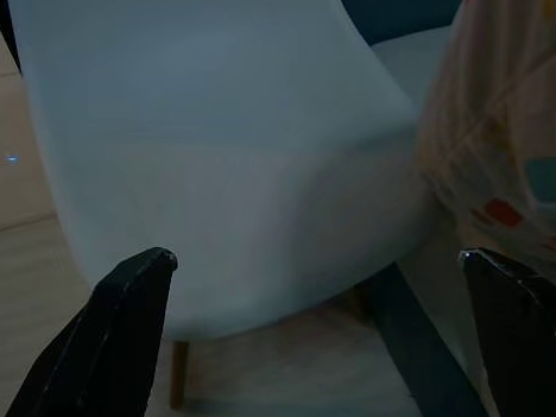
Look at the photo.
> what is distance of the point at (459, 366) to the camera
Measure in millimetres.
668 mm from the camera.
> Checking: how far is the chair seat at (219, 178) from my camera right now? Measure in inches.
Maybe 22.0 in.
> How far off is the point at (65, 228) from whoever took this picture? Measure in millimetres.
I'd say 509 mm.
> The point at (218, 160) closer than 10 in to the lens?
no
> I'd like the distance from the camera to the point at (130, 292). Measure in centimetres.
Maybe 8.4 cm.
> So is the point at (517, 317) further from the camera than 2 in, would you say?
yes
